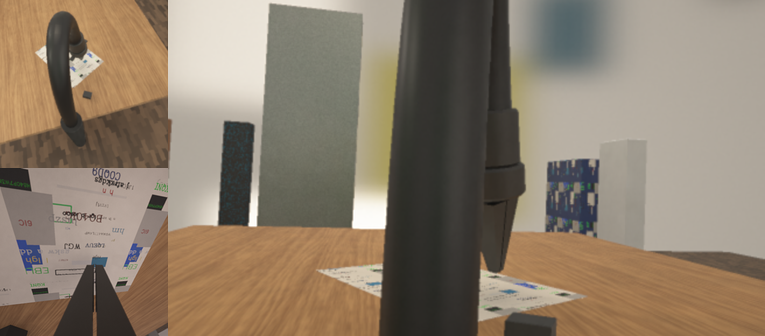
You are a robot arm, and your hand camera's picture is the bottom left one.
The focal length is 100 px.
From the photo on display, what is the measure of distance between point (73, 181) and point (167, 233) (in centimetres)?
11.9

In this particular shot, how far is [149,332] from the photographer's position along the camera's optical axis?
354mm

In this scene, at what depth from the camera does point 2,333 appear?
0.515ft

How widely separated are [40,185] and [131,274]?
0.149m

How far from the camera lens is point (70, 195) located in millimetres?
77

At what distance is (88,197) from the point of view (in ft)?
0.258

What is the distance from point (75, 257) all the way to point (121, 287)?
0.100 meters

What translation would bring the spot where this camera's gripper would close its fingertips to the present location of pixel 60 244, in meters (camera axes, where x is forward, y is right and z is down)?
(0.008, -0.033, -0.023)

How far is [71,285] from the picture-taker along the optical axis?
133mm

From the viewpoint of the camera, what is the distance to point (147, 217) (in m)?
0.094

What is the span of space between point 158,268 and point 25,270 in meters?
0.184

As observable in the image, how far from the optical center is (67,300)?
0.152 m

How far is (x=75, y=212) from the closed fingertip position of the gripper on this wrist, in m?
0.053

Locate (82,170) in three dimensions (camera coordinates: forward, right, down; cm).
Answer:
(6.9, -0.1, -5.8)

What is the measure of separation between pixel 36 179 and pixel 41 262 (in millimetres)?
72

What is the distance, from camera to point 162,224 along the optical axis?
0.330ft

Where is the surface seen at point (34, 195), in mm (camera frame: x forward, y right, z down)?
(74, -35, -41)

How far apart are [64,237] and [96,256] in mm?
43

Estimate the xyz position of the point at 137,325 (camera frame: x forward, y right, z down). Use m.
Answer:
(0.281, 0.165, 0.227)

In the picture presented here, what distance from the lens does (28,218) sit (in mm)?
83
